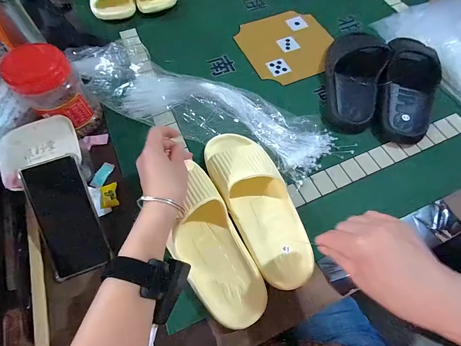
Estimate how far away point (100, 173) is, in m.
0.419
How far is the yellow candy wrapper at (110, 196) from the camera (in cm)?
40.4
